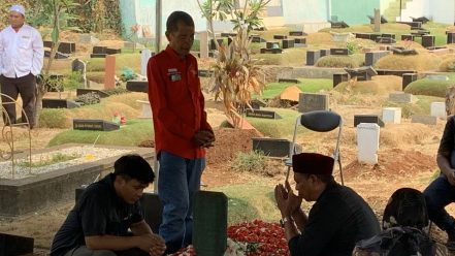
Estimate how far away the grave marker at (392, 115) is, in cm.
1412.5
